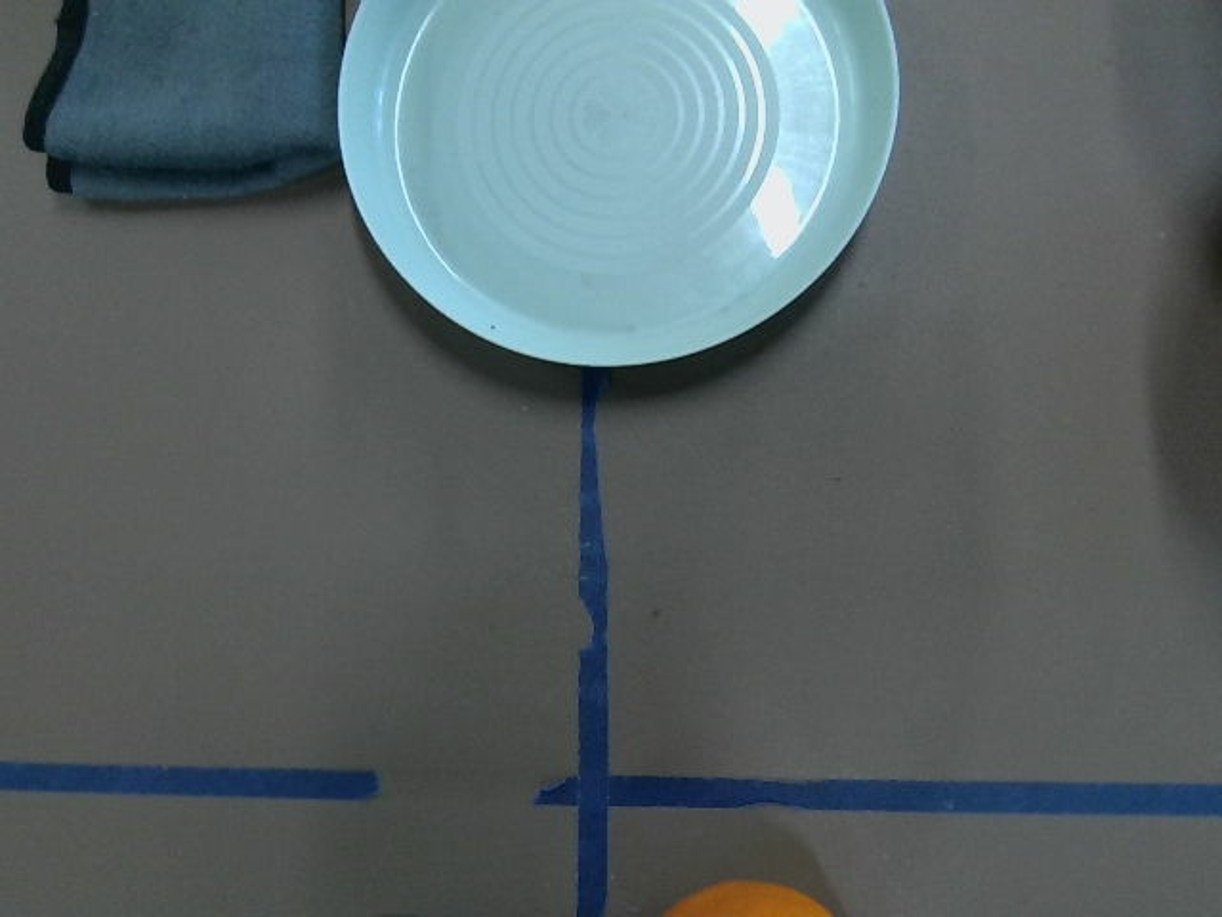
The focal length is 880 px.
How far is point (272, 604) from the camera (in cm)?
30.4
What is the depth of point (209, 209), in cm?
32.0
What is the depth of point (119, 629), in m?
0.306
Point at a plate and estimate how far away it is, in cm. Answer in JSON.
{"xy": [608, 182], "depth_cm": 30.8}
